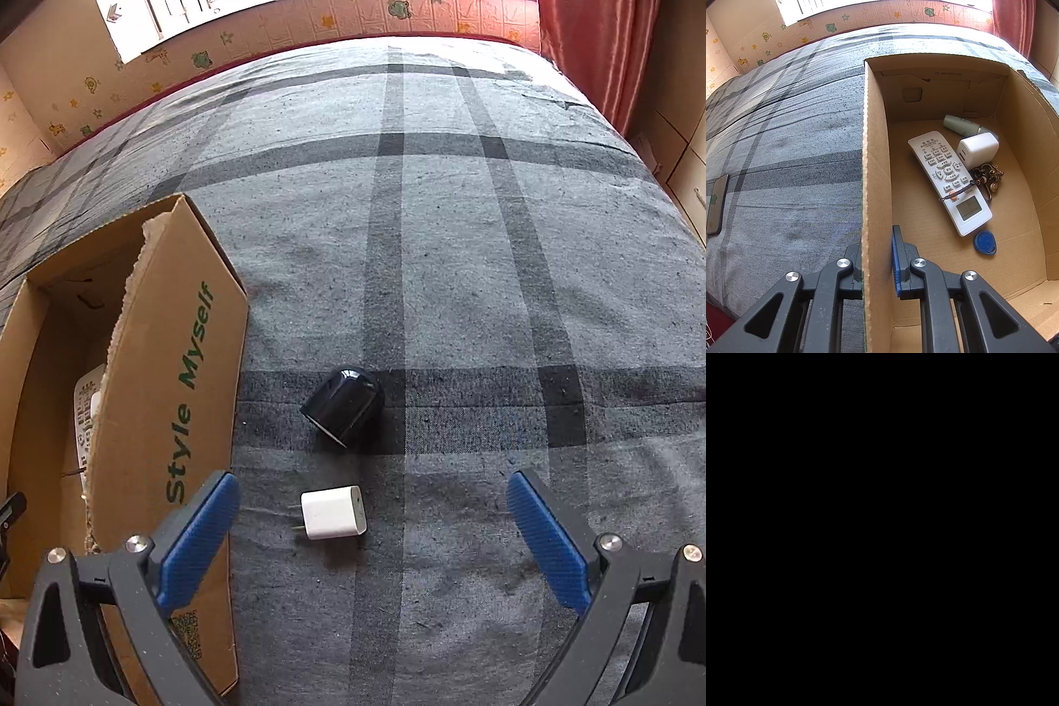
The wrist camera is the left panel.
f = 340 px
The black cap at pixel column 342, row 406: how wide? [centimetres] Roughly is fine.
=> I'd say 3 centimetres.
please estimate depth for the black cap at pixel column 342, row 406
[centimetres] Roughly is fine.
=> It's about 18 centimetres away.
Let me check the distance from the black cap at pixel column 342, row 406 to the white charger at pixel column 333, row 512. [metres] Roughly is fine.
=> Estimated: 0.06 metres.
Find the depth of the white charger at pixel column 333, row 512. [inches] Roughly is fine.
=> It's roughly 7 inches from the lens.
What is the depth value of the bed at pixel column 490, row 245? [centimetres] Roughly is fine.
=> Its depth is about 24 centimetres.
